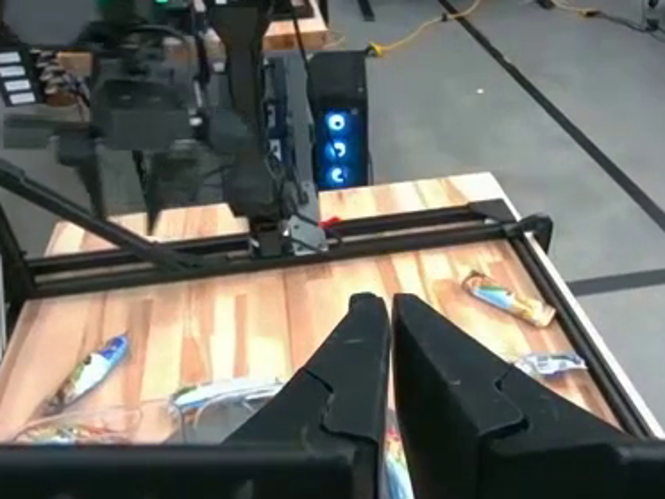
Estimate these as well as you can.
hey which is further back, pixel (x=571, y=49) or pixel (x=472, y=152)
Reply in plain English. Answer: Comparing pixel (x=472, y=152) and pixel (x=571, y=49), the more distant object is pixel (x=571, y=49).
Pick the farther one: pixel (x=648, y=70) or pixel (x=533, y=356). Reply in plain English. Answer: Of pixel (x=648, y=70) and pixel (x=533, y=356), the one sitting further away is pixel (x=648, y=70).
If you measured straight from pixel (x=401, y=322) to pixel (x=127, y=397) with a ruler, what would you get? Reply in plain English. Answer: The segment joining pixel (x=401, y=322) and pixel (x=127, y=397) has a length of 27.0 inches.
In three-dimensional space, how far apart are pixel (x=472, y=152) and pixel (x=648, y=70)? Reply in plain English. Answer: The segment joining pixel (x=472, y=152) and pixel (x=648, y=70) has a length of 60.8 inches.
